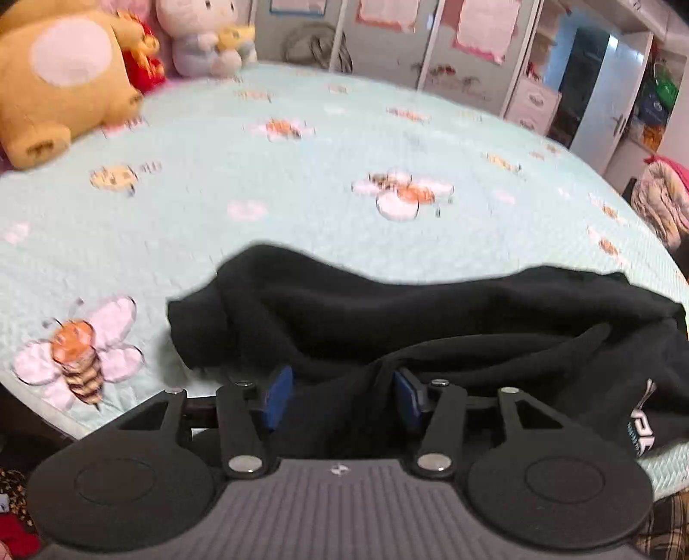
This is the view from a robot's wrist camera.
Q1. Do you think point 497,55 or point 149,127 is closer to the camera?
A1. Point 149,127

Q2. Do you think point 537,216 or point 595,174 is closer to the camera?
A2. Point 537,216

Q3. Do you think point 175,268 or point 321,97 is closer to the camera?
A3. Point 175,268

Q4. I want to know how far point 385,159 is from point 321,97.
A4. 47.9 cm

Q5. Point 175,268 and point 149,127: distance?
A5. 49.1 cm

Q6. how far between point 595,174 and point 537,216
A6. 111.7 cm

